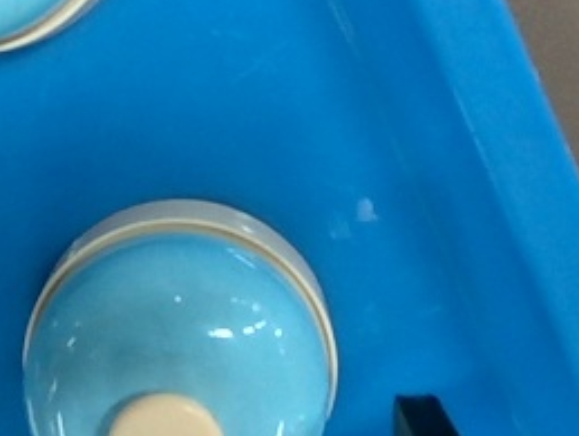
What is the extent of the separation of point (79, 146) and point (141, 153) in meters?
0.01

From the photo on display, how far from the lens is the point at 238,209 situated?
18.5 cm

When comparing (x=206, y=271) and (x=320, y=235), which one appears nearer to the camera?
(x=206, y=271)

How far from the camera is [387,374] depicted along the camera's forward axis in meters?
0.20

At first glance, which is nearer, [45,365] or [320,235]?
[45,365]

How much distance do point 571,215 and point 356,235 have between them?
0.05 meters

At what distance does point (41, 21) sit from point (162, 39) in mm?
31

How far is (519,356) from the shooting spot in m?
0.18

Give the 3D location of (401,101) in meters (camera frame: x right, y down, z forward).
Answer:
(0.022, -0.023, 0.174)

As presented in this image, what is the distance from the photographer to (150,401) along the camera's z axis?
0.15 meters

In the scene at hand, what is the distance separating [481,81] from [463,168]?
1.9 cm

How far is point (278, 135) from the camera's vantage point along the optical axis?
18.1cm

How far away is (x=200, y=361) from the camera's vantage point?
0.519ft

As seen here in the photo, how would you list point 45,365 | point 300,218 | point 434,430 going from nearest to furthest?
point 434,430, point 45,365, point 300,218

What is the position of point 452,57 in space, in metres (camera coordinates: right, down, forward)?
(0.028, -0.028, 0.150)

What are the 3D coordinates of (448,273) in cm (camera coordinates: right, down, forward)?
(3.3, 1.1, 19.0)

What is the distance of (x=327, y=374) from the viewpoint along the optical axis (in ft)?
0.58

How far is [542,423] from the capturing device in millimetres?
189

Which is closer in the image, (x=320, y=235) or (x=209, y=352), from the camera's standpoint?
(x=209, y=352)

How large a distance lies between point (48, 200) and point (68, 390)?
0.04 meters

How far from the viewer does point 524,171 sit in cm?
15.6

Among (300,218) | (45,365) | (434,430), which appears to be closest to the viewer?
(434,430)

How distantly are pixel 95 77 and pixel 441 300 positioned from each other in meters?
0.09
